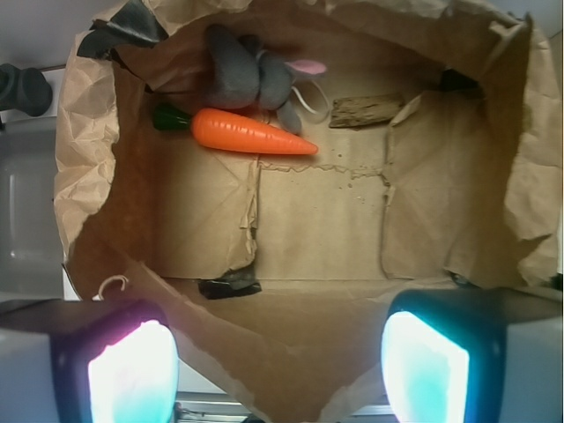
I'd like the distance from the camera to the point at (466, 189). Use cm. Leave out the unit. 21.4
Which sits further from the lens, the point at (63, 128) or the point at (308, 199)? point at (308, 199)
Depth to the point at (433, 107), please. Use cm. Leave out the unit. 21.1
Tell me how far into the scene the point at (236, 48) sits, measured from the camera. Use cm. Leave out the unit. 18.1
Which of the point at (316, 297) or the point at (545, 273) is the shorter distance from the camera? point at (545, 273)
